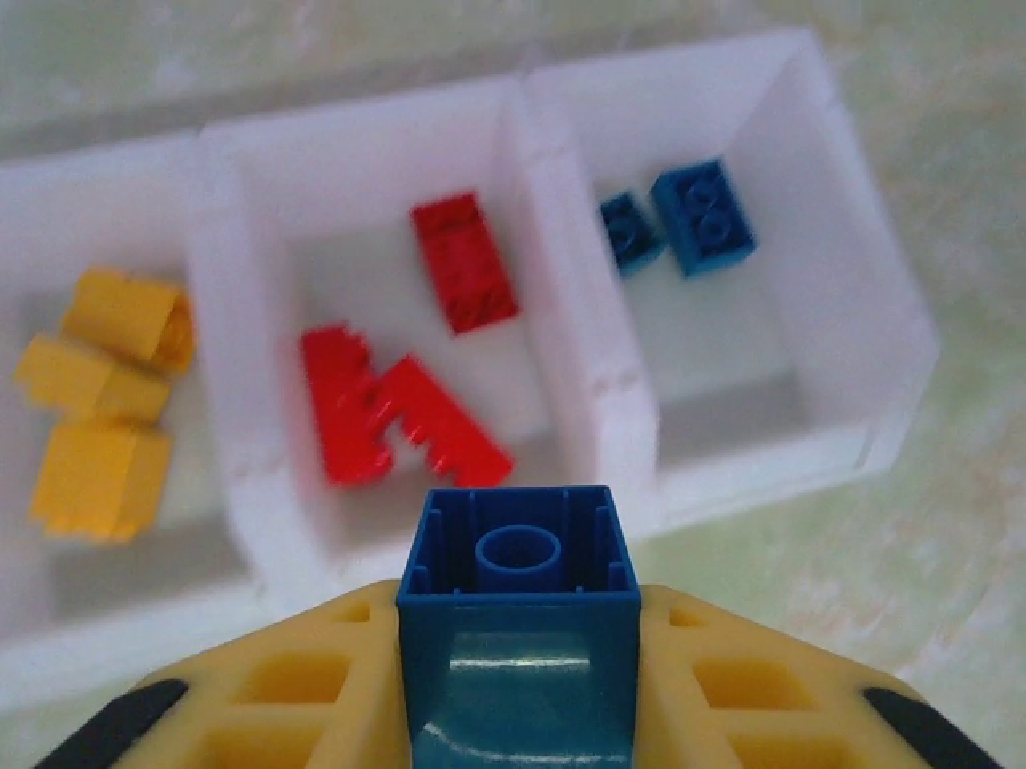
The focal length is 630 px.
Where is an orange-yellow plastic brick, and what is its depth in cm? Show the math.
Pixel: (101, 476)
Endpoints: (90, 538), (112, 423)
Size in pixels = √((112 − 90)² + (538 − 423)²) = 117 px
True size ≈ 4.4 cm
Distance from the camera = focal length × true size / size in pixels = 630 × 4.4 / 117 = 23.7 cm
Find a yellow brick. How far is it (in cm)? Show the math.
Pixel: (130, 316)
Endpoints: (122, 355), (149, 279)
Size in pixels = √((149 − 122)² + (355 − 279)²) = 81 px
True size ≈ 3.2 cm
Distance from the camera = focal length × true size / size in pixels = 630 × 3.2 / 81 = 24.9 cm
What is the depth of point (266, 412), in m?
0.20
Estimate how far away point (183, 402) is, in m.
0.28
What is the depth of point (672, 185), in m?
0.29
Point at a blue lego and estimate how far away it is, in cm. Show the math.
Pixel: (518, 599)
Endpoints: (400, 629), (637, 626)
Size in pixels = √((637 − 400)² + (629 − 626)²) = 237 px
True size ≈ 3.0 cm
Distance from the camera = focal length × true size / size in pixels = 630 × 3.0 / 237 = 8.0 cm
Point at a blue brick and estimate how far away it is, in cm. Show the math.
Pixel: (635, 244)
Endpoints: (606, 202), (647, 264)
Size in pixels = √((647 − 606)² + (264 − 202)²) = 74 px
True size ≈ 3.4 cm
Distance from the camera = focal length × true size / size in pixels = 630 × 3.4 / 74 = 28.9 cm
